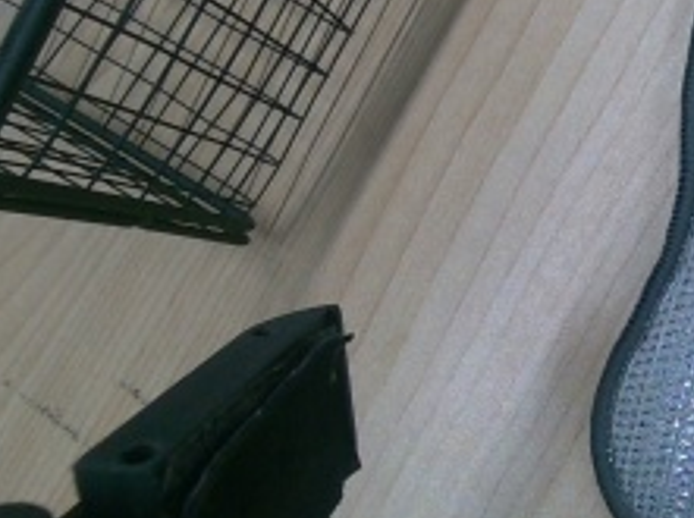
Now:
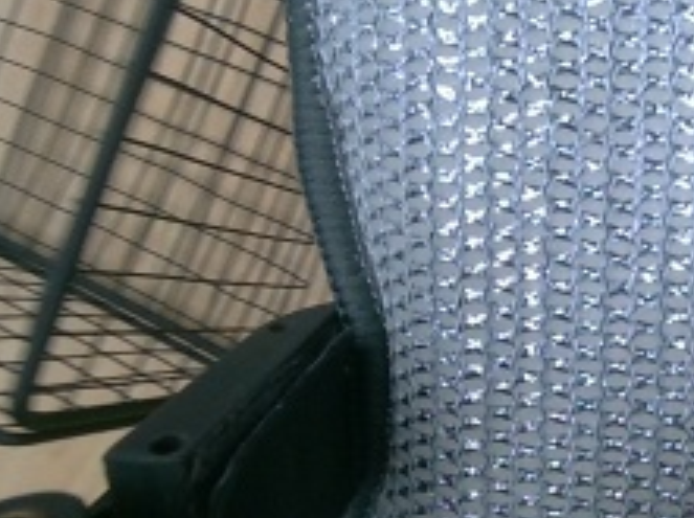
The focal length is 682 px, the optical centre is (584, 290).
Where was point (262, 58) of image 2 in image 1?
out of view
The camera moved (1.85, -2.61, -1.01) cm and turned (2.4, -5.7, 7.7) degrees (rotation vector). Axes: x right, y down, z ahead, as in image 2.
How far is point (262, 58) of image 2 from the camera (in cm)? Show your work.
In image 1: out of view, so can't triangulate
Depth by eye ~ 20.6 cm
